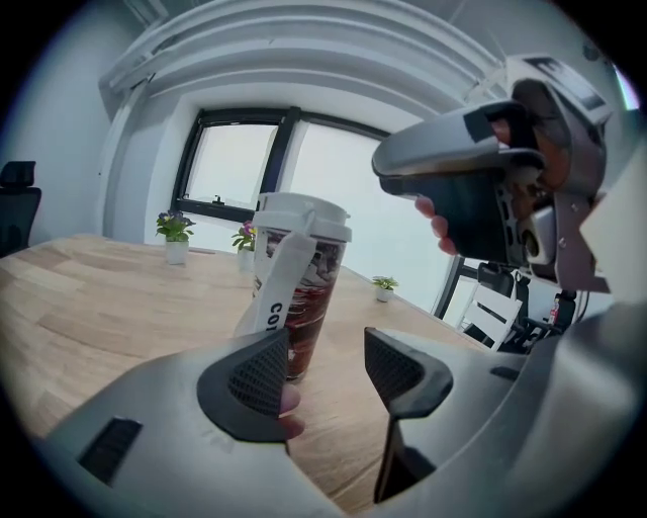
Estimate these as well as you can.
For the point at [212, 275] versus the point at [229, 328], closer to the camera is the point at [229, 328].
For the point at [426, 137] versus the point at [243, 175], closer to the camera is the point at [426, 137].
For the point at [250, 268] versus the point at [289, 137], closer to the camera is the point at [250, 268].
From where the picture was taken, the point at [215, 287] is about 30 centimetres away.
